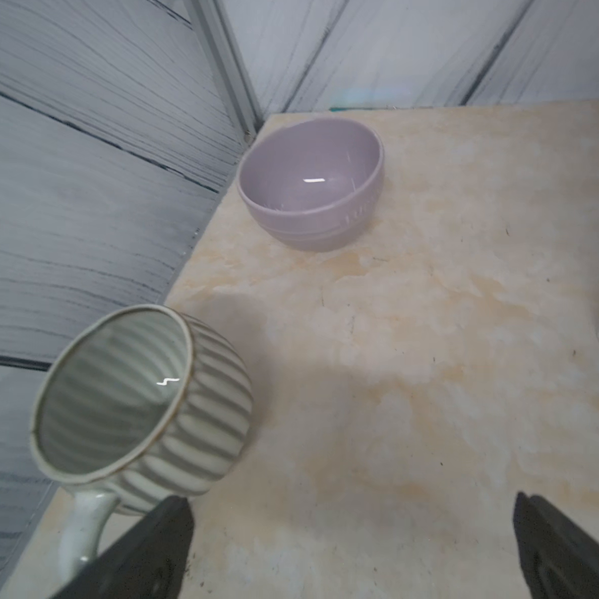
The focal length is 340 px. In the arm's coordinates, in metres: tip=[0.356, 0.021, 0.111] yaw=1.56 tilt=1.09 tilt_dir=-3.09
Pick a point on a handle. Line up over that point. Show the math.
Handle: at (86, 529)
Where the gripper would land: (368, 532)
Error right in the picture ≈ -0.109 m
Error up in the picture ≈ -0.002 m
Picture right, in the arm's axes = (cos(yaw), sin(yaw)) = (cos(1.56), sin(1.56)) = (0.011, 1.000)
Picture up, in the arm's axes = (-sin(yaw), cos(yaw)) = (-1.000, 0.011)
Move = error right * picture right + error up * picture up = -0.109 * (0.011, 1.000) + (-0.002) * (-1.000, 0.011) = (0.001, -0.109) m
Goal = tip + move = (0.356, 0.021) + (0.001, -0.109) = (0.357, -0.088) m
Length of the move = sqrt(0.001^2 + (-0.109)^2) = 0.109 m
Lined up to begin with (within 0.02 m)? 0.109 >= 0.02, so no
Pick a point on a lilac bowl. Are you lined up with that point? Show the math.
Lilac bowl: at (312, 183)
Where the gripper would land: (368, 532)
Error right in the picture ≈ -0.036 m
Error up in the picture ≈ 0.256 m
Picture right, in the arm's axes = (cos(yaw), sin(yaw)) = (cos(1.56), sin(1.56)) = (0.011, 1.000)
Picture up, in the arm's axes = (-sin(yaw), cos(yaw)) = (-1.000, 0.011)
Move = error right * picture right + error up * picture up = -0.036 * (0.011, 1.000) + 0.256 * (-1.000, 0.011) = (-0.256, -0.033) m
Goal = tip + move = (0.356, 0.021) + (-0.256, -0.033) = (0.100, -0.012) m
Length of the move = sqrt((-0.256)^2 + (-0.033)^2) = 0.258 m
Lined up (within 0.02 m)? 0.258 >= 0.02, so no
